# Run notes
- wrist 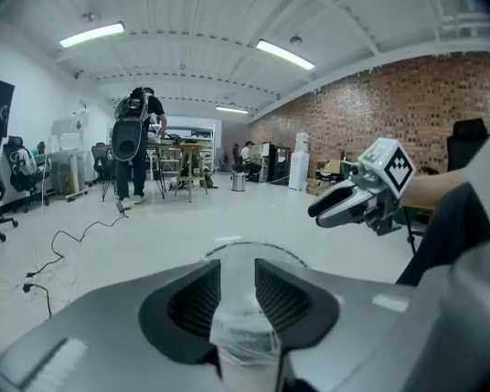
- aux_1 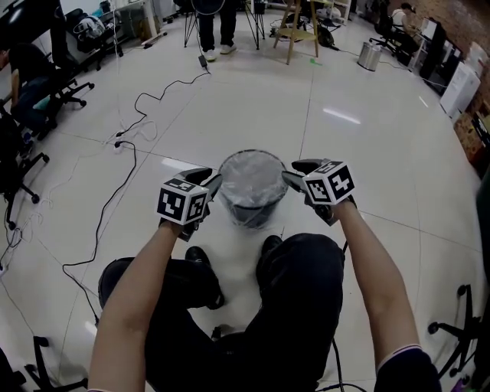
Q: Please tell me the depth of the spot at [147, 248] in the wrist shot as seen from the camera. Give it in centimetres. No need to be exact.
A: 67
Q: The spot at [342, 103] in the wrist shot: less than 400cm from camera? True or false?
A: True.
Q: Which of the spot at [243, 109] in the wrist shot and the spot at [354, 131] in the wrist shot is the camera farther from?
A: spot at [243, 109] in the wrist shot
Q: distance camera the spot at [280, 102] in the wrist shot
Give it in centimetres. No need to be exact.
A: 380
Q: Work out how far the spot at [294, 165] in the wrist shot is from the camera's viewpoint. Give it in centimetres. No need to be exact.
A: 299
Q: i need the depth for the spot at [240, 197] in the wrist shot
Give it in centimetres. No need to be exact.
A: 202
